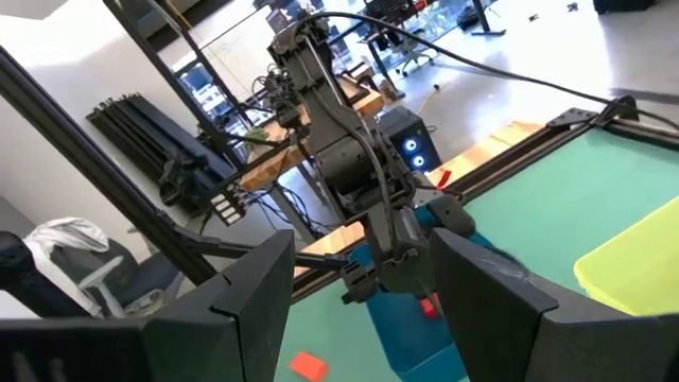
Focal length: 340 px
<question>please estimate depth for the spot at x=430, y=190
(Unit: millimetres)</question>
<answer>It's 668 millimetres away.</answer>
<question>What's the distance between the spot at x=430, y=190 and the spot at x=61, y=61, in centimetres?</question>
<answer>I'd say 418.0 centimetres.</answer>
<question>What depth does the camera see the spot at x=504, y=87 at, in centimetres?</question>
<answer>That's 301.9 centimetres.</answer>
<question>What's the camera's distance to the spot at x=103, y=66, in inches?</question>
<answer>Approximately 139.5 inches.</answer>
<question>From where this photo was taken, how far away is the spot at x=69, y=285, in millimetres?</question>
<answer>The depth is 2021 millimetres.</answer>
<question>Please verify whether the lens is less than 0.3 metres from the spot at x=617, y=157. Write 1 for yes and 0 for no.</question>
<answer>0</answer>
